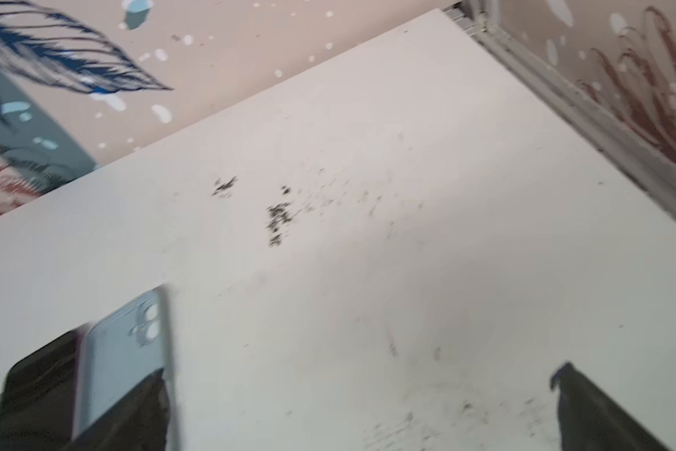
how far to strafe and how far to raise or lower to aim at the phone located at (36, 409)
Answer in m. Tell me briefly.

Just 0.269 metres left and 0.218 metres down.

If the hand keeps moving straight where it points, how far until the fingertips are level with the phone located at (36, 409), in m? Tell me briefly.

The phone located at (36, 409): 0.139 metres.

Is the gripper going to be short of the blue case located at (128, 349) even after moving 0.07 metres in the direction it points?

yep

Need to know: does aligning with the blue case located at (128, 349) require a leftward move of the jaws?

yep

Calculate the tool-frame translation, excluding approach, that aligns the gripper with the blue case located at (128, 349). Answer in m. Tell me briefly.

You'd move 0.204 metres left and 0.192 metres down.

